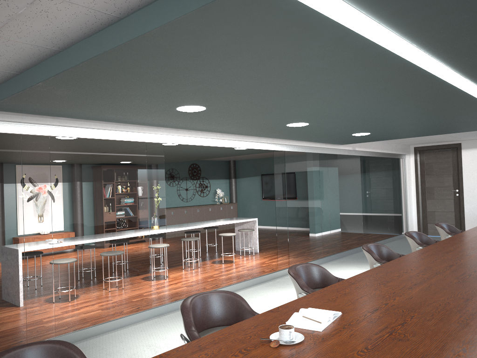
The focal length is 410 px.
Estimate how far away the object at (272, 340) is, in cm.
171.7
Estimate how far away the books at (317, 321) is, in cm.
200.3
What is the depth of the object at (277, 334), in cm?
175.3
